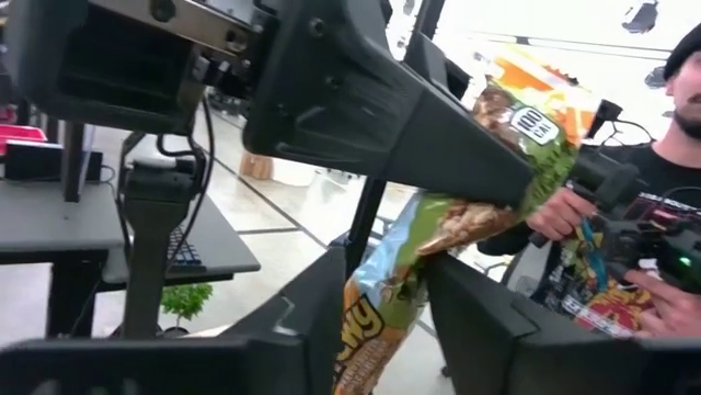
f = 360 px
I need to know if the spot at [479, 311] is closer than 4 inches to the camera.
Yes.
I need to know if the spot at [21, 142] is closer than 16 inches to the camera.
No.
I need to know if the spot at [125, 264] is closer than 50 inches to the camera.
Yes.
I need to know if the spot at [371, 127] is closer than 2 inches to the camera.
No.
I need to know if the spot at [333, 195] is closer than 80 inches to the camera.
No.
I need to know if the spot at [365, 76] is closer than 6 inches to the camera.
Yes.
